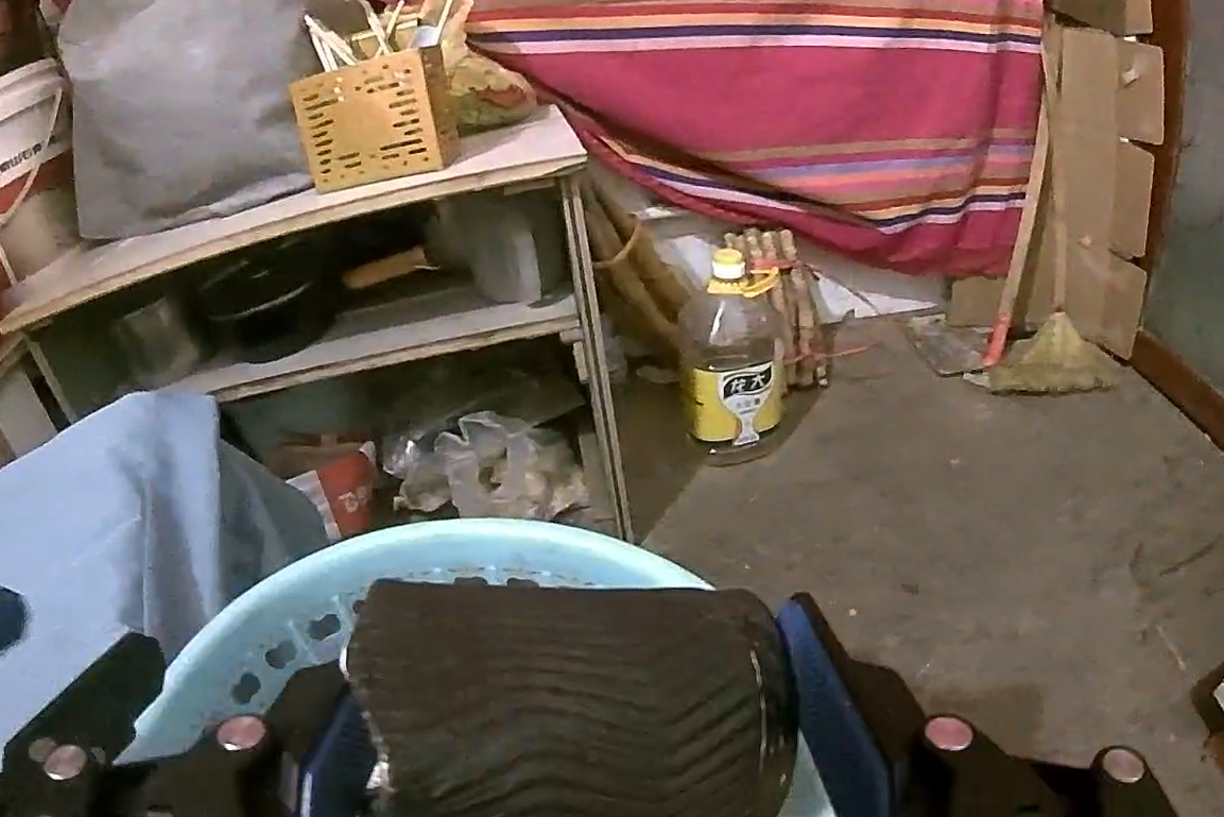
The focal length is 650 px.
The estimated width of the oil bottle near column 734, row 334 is 15.6 cm.
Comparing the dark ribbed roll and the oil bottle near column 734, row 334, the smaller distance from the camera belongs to the dark ribbed roll.
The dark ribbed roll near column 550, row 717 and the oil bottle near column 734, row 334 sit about 90.2 cm from each other.
